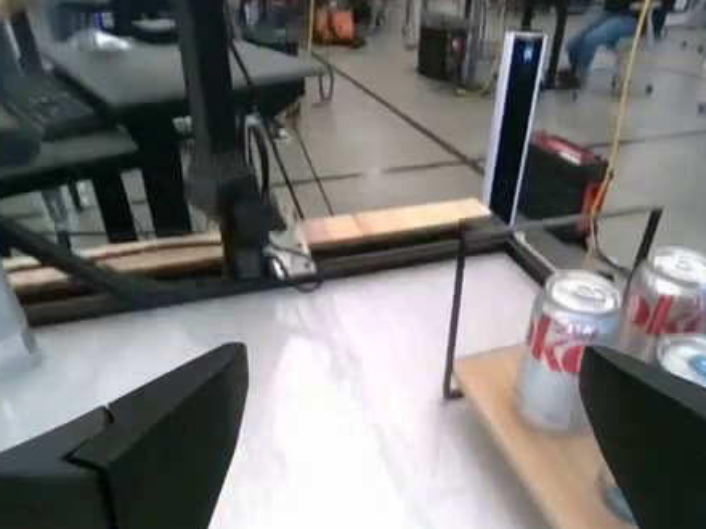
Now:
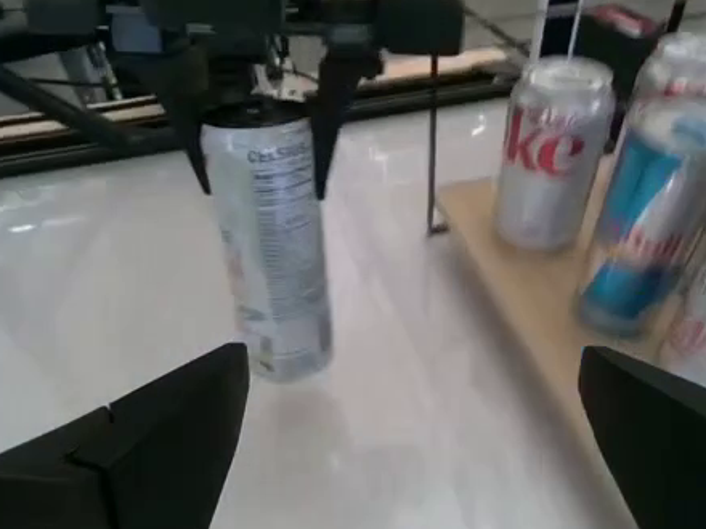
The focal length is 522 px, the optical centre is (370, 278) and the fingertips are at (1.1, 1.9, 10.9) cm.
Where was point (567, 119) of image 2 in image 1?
[589, 333]
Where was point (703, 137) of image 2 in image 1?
out of view
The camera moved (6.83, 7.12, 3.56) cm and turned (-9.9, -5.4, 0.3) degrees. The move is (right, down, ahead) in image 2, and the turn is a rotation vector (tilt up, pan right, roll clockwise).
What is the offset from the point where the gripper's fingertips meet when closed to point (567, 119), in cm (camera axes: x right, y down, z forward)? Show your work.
Same point in image 1: (589, 333)
Lens distortion: small
Without the rotation = (589, 333) rotated by (9.9, 5.4, -0.3) degrees = (649, 242)
Disparity in y = 242 − 119 = 123 px
Pixels from centre = 242 − 278 = -36 px
Depth = (focal length × move down − pixels from centre × move ahead) ÷ disparity = (522 × 7.12 − (-36) × 3.56) ÷ 123 = (3716.64 − (-128.16)) ÷ 123 = 3844.8 ÷ 123 = 31.3 cm
Right of the camera = (x − centre x) × depth ÷ focal length = (567 − 370) × 31.3 ÷ 522 = 11.8 cm
Down from the camera = (y − centre y) × depth ÷ focal length = (119 − 278) × 31.3 ÷ 522 = -9.5 cm
From the fingertips = (right, down, depth) − fingertips = (11.8, -9.5, 31.3) − (1.1, 1.9, 10.9) = (10.7, -11.4, 20.4) cm
If I closed now, would that point be between the fingertips? no
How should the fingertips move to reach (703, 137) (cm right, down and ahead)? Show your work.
Same point in image 1: out of view, so can't triangulate
Depth ≈ 24.4 cm
Right of the camera ≈ 15.8 cm
Down from the camera ≈ -6.7 cm
From the fingertips = (right, down, depth) − fingertips = (15.8, -6.7, 24.4) − (1.1, 1.9, 10.9) = (14.7, -8.6, 13.5) cm
If I closed now, would that point be between the fingertips? no
